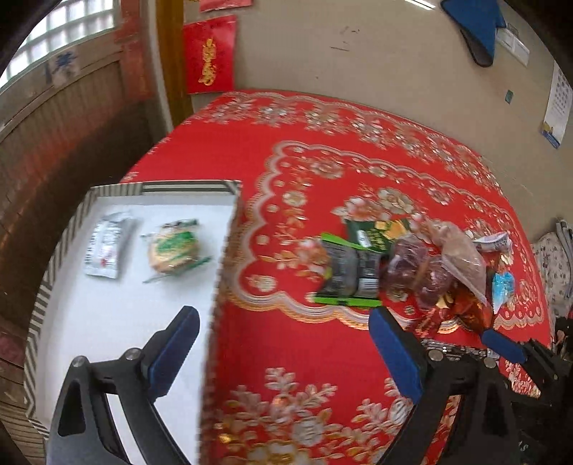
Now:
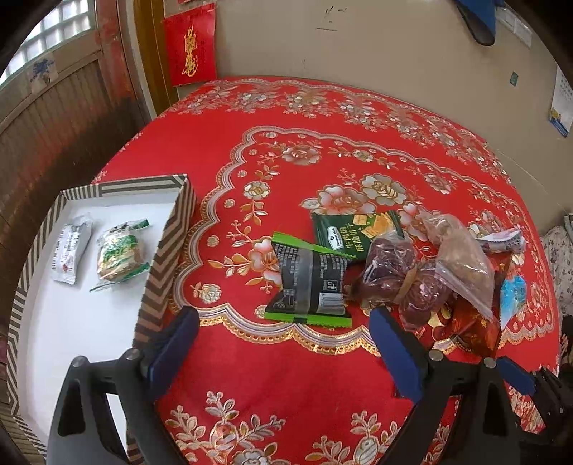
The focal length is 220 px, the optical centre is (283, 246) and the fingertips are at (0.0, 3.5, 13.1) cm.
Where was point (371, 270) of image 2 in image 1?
[395, 262]
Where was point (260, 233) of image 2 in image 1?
[303, 234]
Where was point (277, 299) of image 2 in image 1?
[323, 286]
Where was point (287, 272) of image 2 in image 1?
[337, 263]
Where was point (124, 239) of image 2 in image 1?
[179, 235]
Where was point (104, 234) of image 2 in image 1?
[152, 230]
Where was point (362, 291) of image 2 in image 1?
[387, 279]
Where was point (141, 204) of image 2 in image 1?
[189, 205]
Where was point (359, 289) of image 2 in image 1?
[385, 278]
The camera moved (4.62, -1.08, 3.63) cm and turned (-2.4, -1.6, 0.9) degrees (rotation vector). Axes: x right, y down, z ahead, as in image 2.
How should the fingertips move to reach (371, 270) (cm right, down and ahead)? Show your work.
Match in image 1: (395, 262)
Lens distortion: too large to triangulate
Depth ≈ 14.4 cm
Right of the camera ≈ 6.2 cm
Down from the camera ≈ 1.7 cm
From the fingertips = (right, down, depth) − fingertips = (6.2, 1.7, 14.4) − (0.0, 3.5, 13.1) = (6.2, -1.8, 1.3) cm
Between the fingers? no
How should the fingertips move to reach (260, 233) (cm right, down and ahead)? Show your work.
Match in image 1: (303, 234)
Lens distortion: small
Without the rotation = (303, 234) rotated by (2.4, 1.6, -0.9) degrees = (309, 224)
Parallax in x = 309 − 260 = 49 px
Pixels from centre = 309 − 283 = 26 px
Depth = (focal length × move right − pixels from centre × move ahead) ÷ parallax = (220 × 4.62 − 26 × 3.63) ÷ 49 = (1016.4 − 94.38) ÷ 49 = 922.02 ÷ 49 = 18.8 cm
Right of the camera = (x − centre x) × depth ÷ focal length = (260 − 283) × 18.8 ÷ 220 = -2.0 cm
Down from the camera = (y − centre y) × depth ÷ focal length = (233 − 246) × 18.8 ÷ 220 = -1.1 cm
From the fingertips = (right, down, depth) − fingertips = (-2.0, -1.1, 18.8) − (0.0, 3.5, 13.1) = (-2.0, -4.6, 5.7) cm
Between the fingers? no
